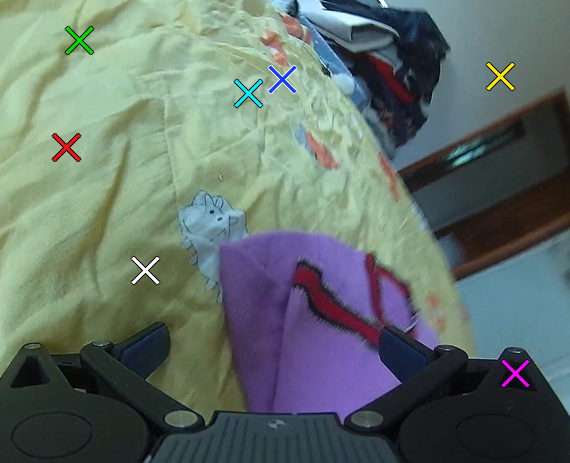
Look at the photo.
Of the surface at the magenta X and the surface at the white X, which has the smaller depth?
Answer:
The surface at the magenta X.
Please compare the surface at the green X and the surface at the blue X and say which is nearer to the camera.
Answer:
The surface at the green X.
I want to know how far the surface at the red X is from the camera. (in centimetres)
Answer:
12.2 cm.
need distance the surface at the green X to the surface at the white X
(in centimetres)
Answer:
16.1 cm.
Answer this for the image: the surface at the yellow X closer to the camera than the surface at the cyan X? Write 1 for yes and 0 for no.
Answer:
0
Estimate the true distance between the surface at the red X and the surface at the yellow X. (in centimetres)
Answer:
271.7 cm.
